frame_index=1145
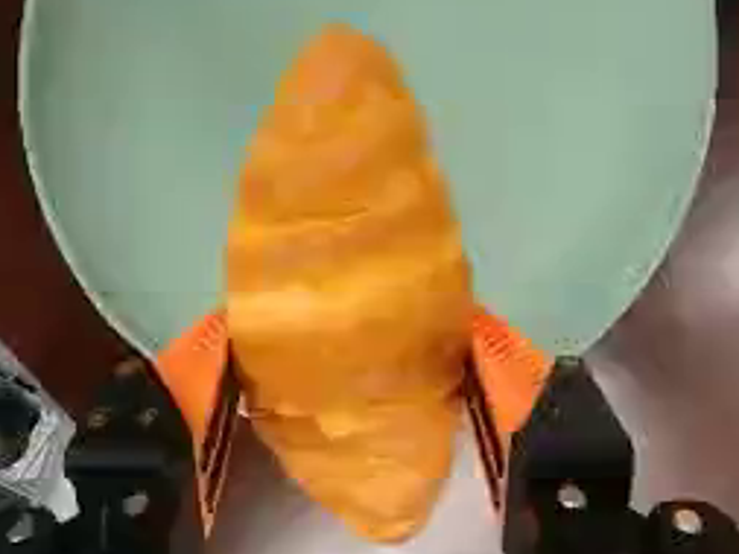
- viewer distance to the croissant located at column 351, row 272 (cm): 15.9
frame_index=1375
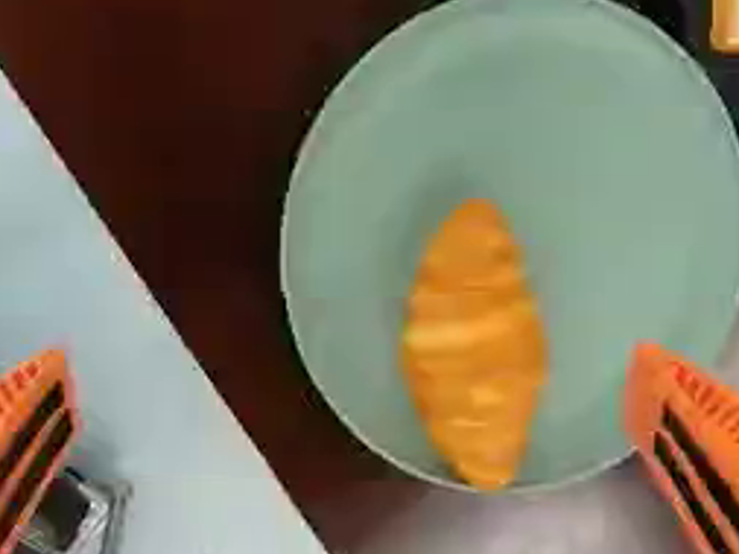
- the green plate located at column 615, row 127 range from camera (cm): 37.3
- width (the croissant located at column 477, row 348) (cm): 6.8
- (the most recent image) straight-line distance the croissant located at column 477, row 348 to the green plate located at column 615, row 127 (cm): 14.5
